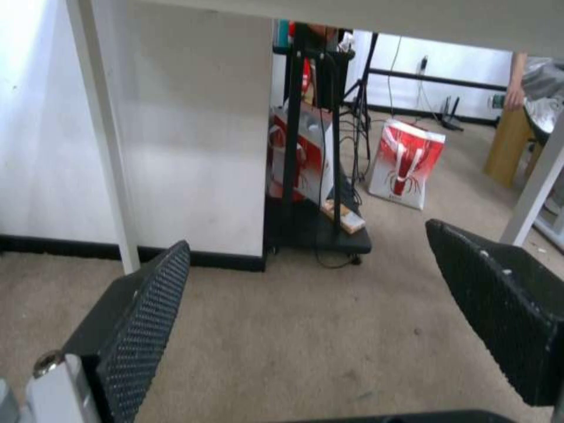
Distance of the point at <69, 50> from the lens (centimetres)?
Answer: Around 73.9 centimetres.
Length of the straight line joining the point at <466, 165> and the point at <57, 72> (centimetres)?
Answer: Around 235.3 centimetres.
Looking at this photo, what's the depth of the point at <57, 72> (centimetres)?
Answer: Around 76.0 centimetres.
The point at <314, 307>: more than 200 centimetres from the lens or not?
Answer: No.
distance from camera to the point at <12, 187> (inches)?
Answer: Around 34.6 inches.
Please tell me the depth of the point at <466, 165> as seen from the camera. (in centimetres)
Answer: Around 208.8 centimetres.
